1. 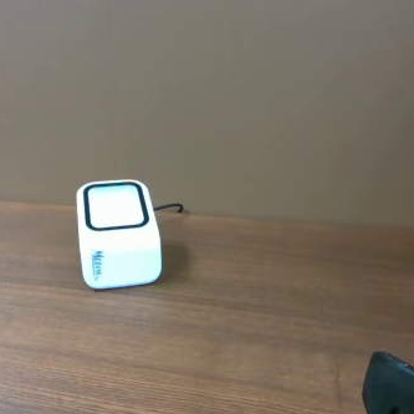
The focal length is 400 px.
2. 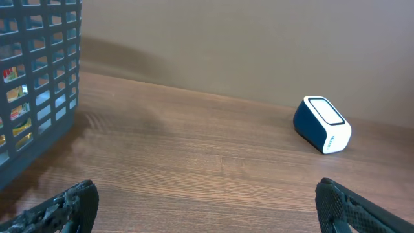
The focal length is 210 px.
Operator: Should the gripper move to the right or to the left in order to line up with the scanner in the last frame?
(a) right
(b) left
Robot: a
